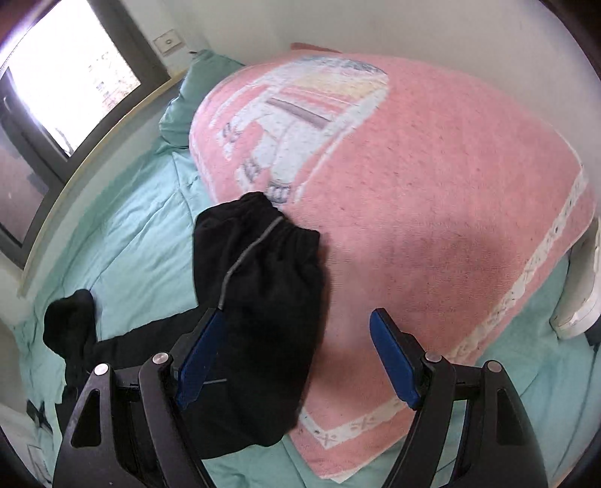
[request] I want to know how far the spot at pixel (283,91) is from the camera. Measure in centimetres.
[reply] About 24.5 centimetres.
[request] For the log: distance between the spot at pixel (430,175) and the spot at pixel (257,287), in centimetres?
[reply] Best guess: 12.2 centimetres.
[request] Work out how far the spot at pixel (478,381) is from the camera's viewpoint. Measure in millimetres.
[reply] 56 millimetres from the camera.
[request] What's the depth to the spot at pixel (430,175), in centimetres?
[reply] Somewhere near 11.6 centimetres.
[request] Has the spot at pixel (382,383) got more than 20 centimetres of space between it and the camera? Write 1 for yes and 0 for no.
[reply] 0
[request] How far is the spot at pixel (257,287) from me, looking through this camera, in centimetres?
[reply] The spot at pixel (257,287) sits about 13.2 centimetres away.
